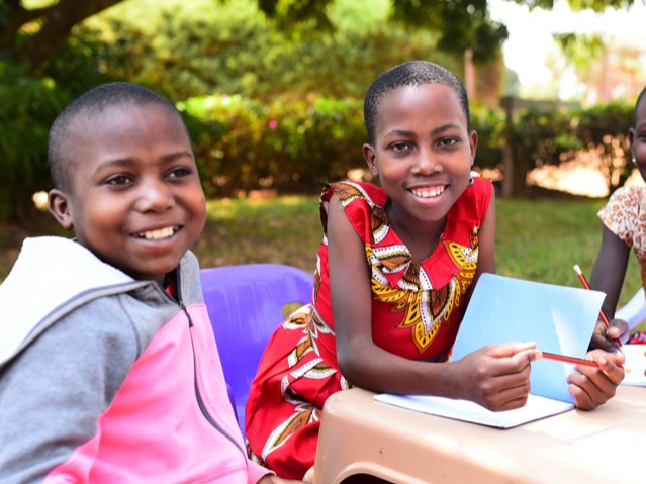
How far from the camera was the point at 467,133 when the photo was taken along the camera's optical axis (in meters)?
2.00

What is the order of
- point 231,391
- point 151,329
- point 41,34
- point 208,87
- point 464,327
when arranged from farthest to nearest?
point 208,87, point 41,34, point 231,391, point 464,327, point 151,329

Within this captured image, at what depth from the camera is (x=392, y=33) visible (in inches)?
652

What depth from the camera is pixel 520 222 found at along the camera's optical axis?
28.6 ft

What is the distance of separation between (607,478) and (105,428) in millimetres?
808

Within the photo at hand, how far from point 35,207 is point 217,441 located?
267 inches

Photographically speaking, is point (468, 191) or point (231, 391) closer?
point (468, 191)

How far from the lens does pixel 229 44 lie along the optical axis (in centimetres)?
1667

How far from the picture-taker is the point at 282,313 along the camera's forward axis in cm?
282

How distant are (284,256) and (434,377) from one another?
526cm

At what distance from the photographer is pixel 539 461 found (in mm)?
1364

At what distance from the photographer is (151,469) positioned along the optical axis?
1400 mm

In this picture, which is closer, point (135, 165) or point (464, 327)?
point (135, 165)

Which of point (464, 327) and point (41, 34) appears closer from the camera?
point (464, 327)

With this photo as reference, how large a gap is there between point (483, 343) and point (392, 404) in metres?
0.26

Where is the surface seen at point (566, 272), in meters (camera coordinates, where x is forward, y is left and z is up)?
(6.00, -1.79, -0.22)

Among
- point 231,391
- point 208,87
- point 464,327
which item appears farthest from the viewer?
point 208,87

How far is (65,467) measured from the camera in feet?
3.94

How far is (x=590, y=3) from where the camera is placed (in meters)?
8.78

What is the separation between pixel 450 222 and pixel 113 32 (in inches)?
595

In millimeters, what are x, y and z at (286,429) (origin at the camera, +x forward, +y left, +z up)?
(2001, 88, -456)

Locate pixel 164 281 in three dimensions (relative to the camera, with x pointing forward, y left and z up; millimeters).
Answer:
(1685, 318, -80)

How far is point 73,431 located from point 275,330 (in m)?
1.35
